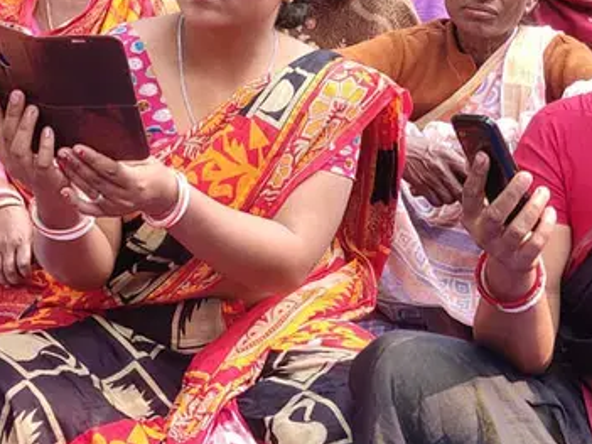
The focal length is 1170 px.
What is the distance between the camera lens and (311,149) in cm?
288

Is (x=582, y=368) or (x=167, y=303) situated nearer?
(x=582, y=368)

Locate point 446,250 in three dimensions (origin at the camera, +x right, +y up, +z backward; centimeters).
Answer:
(48, -9, -374)

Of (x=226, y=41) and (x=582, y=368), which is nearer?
(x=582, y=368)

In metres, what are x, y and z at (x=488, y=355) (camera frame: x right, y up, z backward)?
(0.40, -0.28, -2.43)

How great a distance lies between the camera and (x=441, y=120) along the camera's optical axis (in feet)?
12.4

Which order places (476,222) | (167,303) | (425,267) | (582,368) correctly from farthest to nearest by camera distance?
1. (425,267)
2. (167,303)
3. (582,368)
4. (476,222)

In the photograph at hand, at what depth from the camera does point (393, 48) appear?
3.95 meters

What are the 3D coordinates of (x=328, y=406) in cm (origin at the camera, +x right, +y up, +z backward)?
(7, -42, -270)

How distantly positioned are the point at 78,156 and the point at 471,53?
6.27 ft

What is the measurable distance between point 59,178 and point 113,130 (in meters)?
0.24

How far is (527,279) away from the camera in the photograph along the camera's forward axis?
2.22 meters

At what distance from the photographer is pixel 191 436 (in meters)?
2.70

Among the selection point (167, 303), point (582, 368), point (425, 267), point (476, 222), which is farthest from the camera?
point (425, 267)

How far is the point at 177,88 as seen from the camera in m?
3.07

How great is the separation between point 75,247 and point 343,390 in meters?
0.71

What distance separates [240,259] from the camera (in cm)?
266

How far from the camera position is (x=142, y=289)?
119 inches

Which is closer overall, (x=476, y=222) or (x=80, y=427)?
(x=476, y=222)

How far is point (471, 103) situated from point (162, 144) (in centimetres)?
117

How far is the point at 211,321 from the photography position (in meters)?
3.01

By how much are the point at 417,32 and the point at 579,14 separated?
0.90 m

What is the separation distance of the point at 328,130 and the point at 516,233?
874 mm
